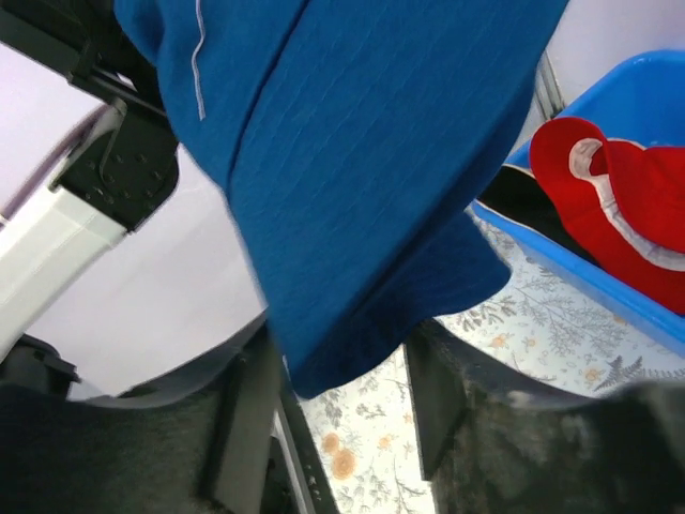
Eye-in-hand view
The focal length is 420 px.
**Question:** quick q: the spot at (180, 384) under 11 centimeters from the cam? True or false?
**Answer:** True

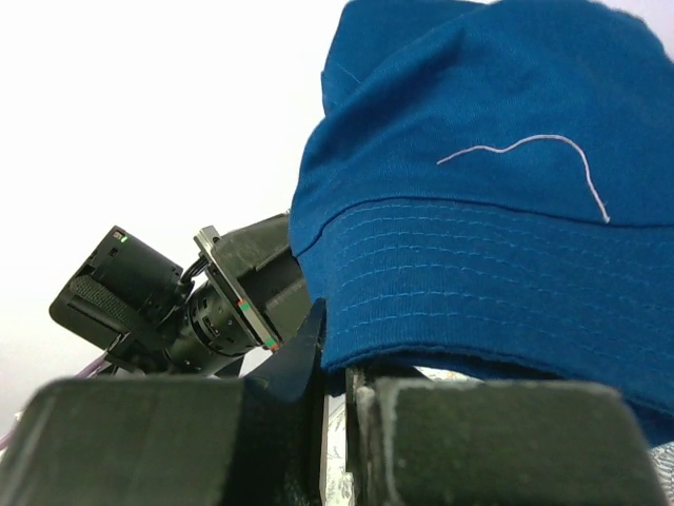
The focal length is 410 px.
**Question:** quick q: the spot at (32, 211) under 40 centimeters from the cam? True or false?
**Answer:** False

